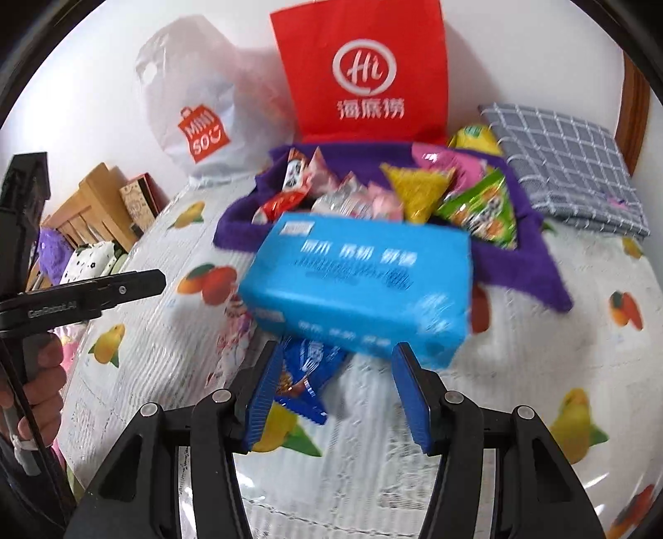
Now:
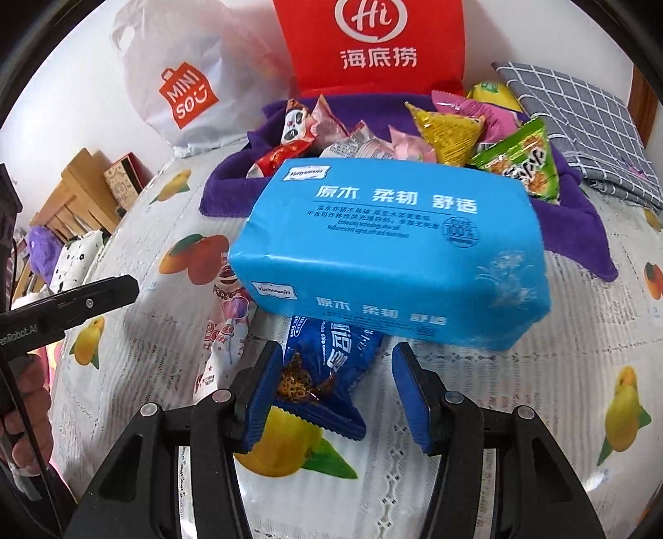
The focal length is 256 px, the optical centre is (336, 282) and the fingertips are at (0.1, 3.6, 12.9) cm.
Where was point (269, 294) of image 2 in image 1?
[266, 317]
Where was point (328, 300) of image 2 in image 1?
[307, 324]
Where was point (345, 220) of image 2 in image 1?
[318, 268]
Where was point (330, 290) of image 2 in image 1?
[309, 316]
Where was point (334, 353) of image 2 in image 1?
[308, 362]
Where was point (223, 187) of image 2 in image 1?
[233, 227]
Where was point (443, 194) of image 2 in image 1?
[392, 250]
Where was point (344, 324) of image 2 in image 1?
[319, 341]
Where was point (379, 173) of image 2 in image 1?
[349, 231]
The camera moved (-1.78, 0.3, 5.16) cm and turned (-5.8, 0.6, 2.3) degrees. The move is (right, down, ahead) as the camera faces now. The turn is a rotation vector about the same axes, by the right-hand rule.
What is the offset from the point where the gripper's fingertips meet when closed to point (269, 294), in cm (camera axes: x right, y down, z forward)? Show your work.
In image 1: (266, 317)
Lens distortion: small
Corrected for the turn = (266, 317) rotated by (5.8, -0.6, -2.3) degrees = (265, 294)
Disparity in x = 265 - 269 = -4 px, too small to triangulate
Estimated depth ≈ 13.4 cm
Right of the camera = (x - centre x) · depth / focal length = (269 - 336) · 13.4 / 256 = -3.5 cm
Down from the camera = (y - centre y) · depth / focal length = (294 - 282) · 13.4 / 256 = 0.6 cm
Offset = (right, down, depth) - fingertips = (-3.5, 0.6, 13.4) - (0.1, 3.6, 12.9) = (-3.6, -3.0, 0.5) cm
Between the fingers? no
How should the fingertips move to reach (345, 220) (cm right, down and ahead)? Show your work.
In image 1: (318, 268)
Lens distortion: small
Corrected for the turn = (318, 268) rotated by (5.8, -0.6, -2.3) degrees = (314, 243)
Disparity in x = 314 - 345 = -31 px
Pixels from centre = 314 - 336 = -22 px
Depth = (focal length · move right - pixels from centre · move ahead) / disparity = (256 · (-1.78) - (-22) · 5.16) / (-31) = (-455.68 - (-113.52)) / (-31) = -342.16 / (-31) = 11.0 cm
Right of the camera = (x - centre x) · depth / focal length = (345 - 336) · 11.0 / 256 = 0.4 cm
Down from the camera = (y - centre y) · depth / focal length = (220 - 282) · 11.0 / 256 = -2.7 cm
Offset = (right, down, depth) - fingertips = (0.4, -2.7, 11.0) - (0.1, 3.6, 12.9) = (0.3, -6.3, -1.9) cm
Between the fingers? no
